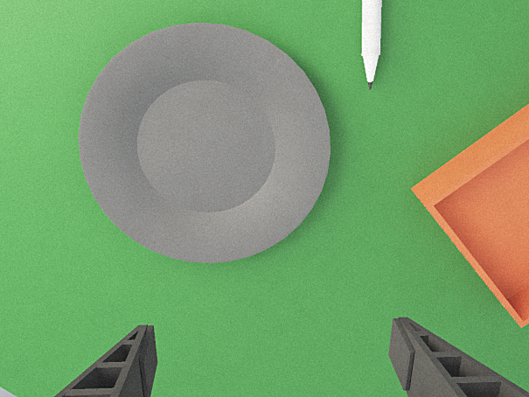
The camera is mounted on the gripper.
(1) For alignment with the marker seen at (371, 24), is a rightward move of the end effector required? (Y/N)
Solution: Y.
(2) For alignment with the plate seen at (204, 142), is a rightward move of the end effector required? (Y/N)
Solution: N.
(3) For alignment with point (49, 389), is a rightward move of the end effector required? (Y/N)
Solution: N.
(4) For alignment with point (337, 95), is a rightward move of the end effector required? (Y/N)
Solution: Y.
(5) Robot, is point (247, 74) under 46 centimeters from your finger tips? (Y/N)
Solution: Y.
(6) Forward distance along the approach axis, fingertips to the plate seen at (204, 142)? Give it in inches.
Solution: 9.1
